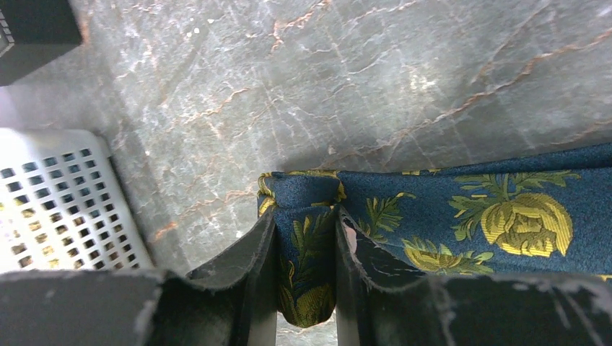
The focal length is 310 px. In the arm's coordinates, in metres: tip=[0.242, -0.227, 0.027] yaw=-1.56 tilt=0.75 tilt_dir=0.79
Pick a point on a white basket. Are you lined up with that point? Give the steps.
White basket: at (66, 223)
Where the gripper would land, going straight down: (326, 198)
Error right in the picture ≈ -0.205 m
Error up in the picture ≈ -0.054 m
Picture right, in the arm's axes = (cos(yaw), sin(yaw)) = (cos(-1.56), sin(-1.56)) = (0.011, -1.000)
Picture up, in the arm's axes = (-sin(yaw), cos(yaw)) = (1.000, 0.011)
Move = error right * picture right + error up * picture up = -0.205 * (0.011, -1.000) + (-0.054) * (1.000, 0.011) = (-0.056, 0.204) m
New position = tip + move = (0.242, -0.227) + (-0.056, 0.204) = (0.186, -0.023) m
Length of the move = sqrt((-0.056)^2 + 0.204^2) = 0.212 m
Lined up (within 0.02 m)? 0.212 >= 0.02, so no
